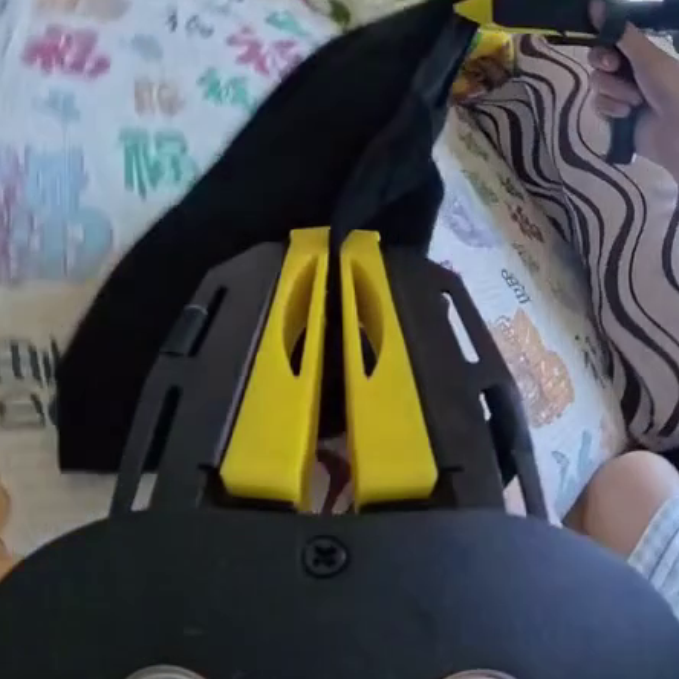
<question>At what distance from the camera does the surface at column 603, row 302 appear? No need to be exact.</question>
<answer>28 inches.</answer>
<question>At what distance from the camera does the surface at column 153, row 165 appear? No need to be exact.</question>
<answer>16 inches.</answer>
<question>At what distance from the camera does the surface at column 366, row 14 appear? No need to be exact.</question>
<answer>36 inches.</answer>
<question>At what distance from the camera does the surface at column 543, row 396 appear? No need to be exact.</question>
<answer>22 inches.</answer>
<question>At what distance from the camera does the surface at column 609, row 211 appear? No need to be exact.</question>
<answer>27 inches.</answer>
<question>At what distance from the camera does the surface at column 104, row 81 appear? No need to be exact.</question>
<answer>16 inches.</answer>
